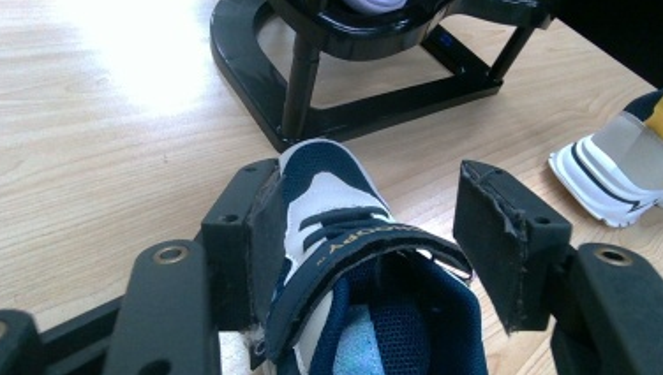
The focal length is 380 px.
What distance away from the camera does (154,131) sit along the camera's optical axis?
266mm

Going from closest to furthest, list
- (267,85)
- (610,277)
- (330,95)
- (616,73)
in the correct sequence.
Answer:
(610,277), (267,85), (330,95), (616,73)

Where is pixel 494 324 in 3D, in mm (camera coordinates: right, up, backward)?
(101, -85, -230)

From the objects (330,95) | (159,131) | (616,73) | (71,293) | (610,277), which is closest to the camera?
(610,277)

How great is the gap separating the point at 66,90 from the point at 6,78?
3.7 cm

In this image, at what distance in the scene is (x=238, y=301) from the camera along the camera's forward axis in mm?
80

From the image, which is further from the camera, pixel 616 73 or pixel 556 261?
pixel 616 73

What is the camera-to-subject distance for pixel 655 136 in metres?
0.279

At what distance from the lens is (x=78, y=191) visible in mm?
226

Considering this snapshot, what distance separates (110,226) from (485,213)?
20.5 centimetres

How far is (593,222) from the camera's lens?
31.2 centimetres

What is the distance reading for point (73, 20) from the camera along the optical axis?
12.60 inches

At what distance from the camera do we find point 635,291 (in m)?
0.059

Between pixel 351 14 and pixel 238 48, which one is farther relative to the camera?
pixel 238 48

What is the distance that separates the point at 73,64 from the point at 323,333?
0.953 ft

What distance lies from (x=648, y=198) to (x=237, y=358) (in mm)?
329

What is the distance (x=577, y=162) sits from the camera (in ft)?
1.043

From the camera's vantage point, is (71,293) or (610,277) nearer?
(610,277)

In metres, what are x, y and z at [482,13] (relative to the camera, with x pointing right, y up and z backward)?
(0.113, 0.130, -0.282)

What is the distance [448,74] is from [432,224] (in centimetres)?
20.6

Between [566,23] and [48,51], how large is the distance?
775 millimetres

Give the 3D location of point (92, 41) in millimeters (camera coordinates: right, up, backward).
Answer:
(-190, 116, -310)

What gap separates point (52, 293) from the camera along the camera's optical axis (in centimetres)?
18.9
